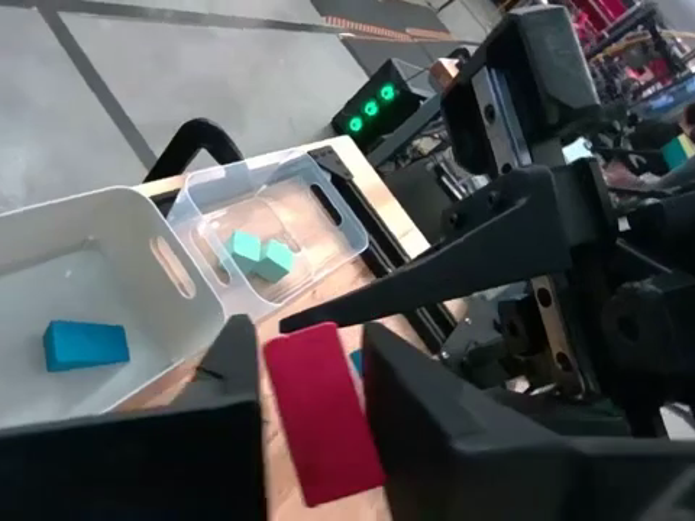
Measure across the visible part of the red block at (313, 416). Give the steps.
Real span ≈ 1.5 cm
Opposite edges: (282, 426), (358, 402)
Span in the image = √((358 − 282)² + (426 − 402)²) = 80 px
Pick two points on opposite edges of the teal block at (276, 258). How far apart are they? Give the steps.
Real span ≈ 4.2 cm
Opposite edges: (266, 279), (284, 244)
Span in the image = √((284 − 266)² + (279 − 244)²) = 39 px
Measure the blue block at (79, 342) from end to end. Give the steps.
Real span ≈ 5.8 cm
Opposite edges: (45, 347), (125, 336)
Span in the image = √((125 − 45)² + (347 − 336)²) = 81 px
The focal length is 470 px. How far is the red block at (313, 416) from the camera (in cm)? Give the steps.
Depth = focal length × real span / span in the image = 470 × 1.5 / 80 = 8.8 cm
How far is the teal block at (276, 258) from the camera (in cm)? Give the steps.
Depth = focal length × real span / span in the image = 470 × 4.2 / 39 = 50.6 cm
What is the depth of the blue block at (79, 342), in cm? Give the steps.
Depth = focal length × real span / span in the image = 470 × 5.8 / 81 = 33.7 cm
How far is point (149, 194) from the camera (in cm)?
47.4
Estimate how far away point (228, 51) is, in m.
2.333
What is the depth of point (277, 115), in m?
2.296
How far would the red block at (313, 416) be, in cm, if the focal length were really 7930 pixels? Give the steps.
Depth = focal length × real span / span in the image = 7930 × 1.5 / 80 = 148.7 cm
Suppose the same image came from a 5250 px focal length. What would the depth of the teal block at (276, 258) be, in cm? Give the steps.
Depth = focal length × real span / span in the image = 5250 × 4.2 / 39 = 565.4 cm
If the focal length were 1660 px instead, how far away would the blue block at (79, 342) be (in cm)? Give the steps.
Depth = focal length × real span / span in the image = 1660 × 5.8 / 81 = 118.9 cm
